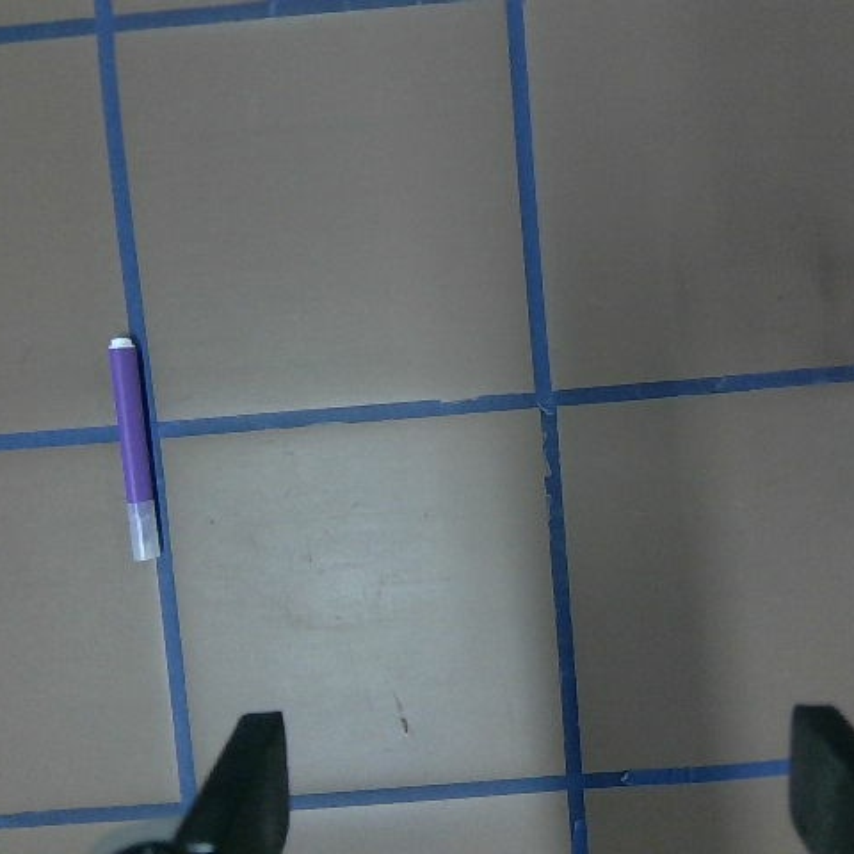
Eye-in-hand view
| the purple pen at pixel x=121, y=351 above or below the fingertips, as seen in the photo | above |
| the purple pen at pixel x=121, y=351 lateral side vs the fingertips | left |
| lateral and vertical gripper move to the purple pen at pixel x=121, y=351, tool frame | left by 21.9 cm, up by 6.7 cm |
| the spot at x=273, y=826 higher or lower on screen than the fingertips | lower |
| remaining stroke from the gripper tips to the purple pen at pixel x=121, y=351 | 33.3 cm |
